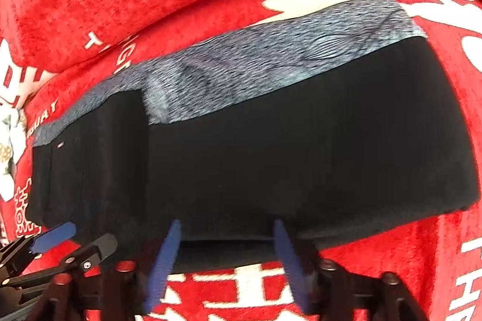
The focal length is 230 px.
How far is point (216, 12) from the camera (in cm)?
19.9
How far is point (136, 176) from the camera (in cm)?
18.6
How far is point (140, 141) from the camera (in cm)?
18.7
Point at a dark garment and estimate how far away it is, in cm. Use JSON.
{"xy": [360, 148], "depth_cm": 11.3}
